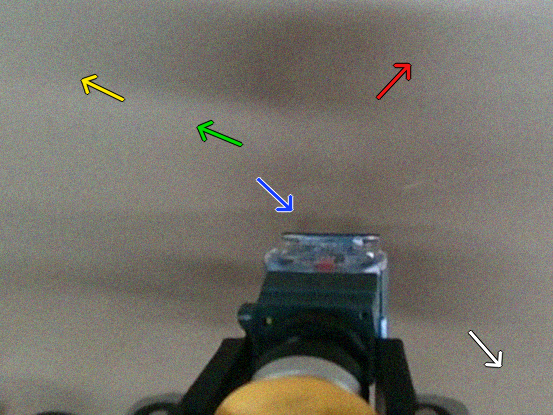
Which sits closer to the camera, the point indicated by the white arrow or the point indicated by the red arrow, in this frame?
the point indicated by the red arrow
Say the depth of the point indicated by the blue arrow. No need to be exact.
208 millimetres
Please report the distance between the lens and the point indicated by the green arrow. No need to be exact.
202 millimetres
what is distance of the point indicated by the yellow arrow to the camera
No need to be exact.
203 millimetres
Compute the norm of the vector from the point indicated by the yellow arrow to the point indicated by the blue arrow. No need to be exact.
84 millimetres
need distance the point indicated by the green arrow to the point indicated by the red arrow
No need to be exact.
75 millimetres
